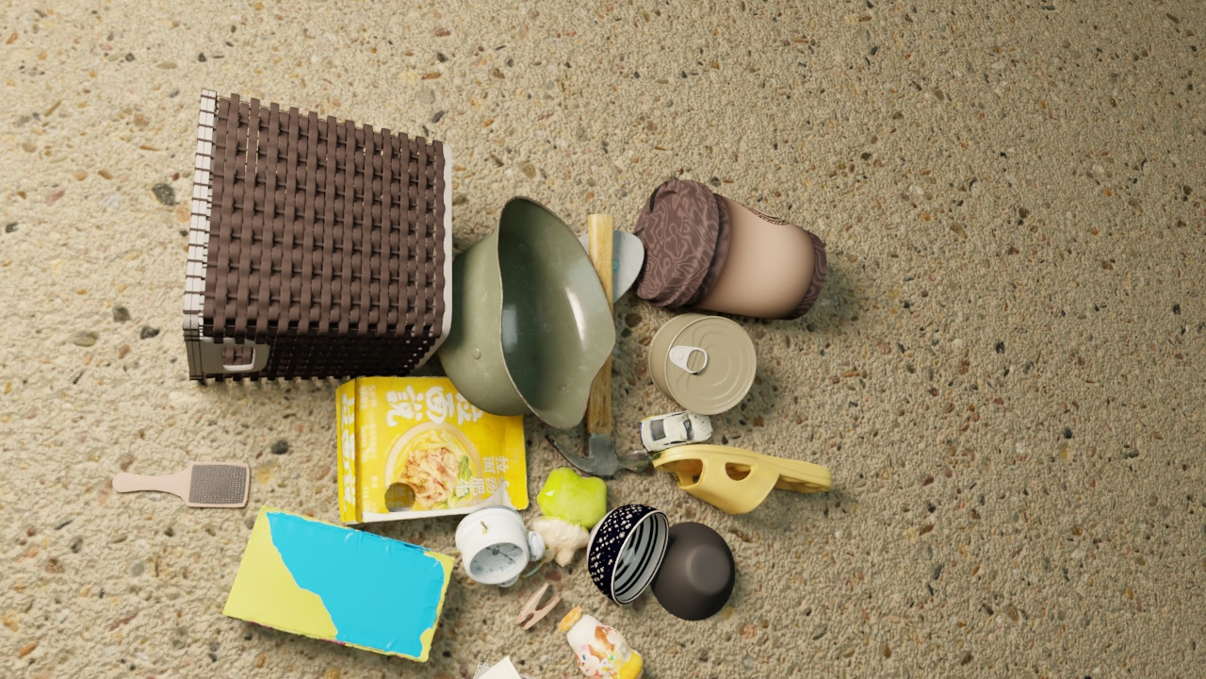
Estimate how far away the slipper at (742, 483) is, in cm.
112.4
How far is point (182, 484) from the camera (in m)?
0.93
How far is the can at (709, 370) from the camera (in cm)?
113.9
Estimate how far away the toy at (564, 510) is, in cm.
106.1
